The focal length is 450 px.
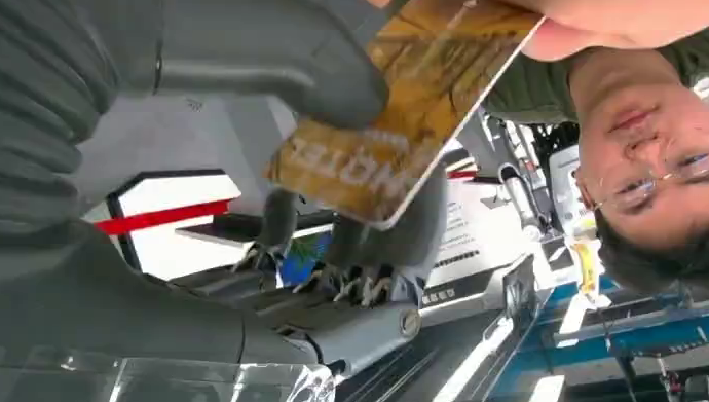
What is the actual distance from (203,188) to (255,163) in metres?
2.443

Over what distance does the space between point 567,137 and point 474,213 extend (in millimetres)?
4687

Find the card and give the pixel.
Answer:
[408,109]

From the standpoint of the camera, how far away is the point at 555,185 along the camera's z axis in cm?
169.7

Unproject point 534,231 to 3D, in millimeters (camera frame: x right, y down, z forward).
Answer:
(782, 133, 1875)

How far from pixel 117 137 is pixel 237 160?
5.528ft

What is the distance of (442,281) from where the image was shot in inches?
257.29

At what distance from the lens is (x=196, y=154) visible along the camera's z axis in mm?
3332

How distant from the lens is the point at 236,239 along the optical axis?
3.821 ft

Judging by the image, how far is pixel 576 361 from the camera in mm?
3363

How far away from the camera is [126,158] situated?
2.977 m

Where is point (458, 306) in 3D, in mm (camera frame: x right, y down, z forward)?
(1449, 1468, 6039)

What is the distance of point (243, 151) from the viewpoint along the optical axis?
1.321 meters

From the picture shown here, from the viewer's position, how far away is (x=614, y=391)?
2.770 meters

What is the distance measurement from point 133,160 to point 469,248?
4.695 metres
